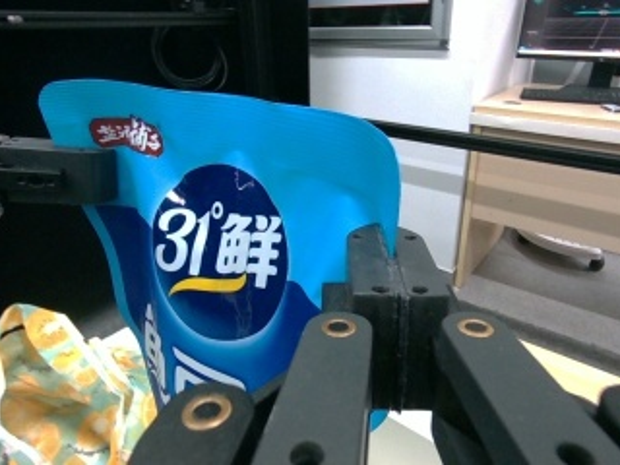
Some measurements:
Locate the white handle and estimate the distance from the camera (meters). This photo doesn't show any white handle.
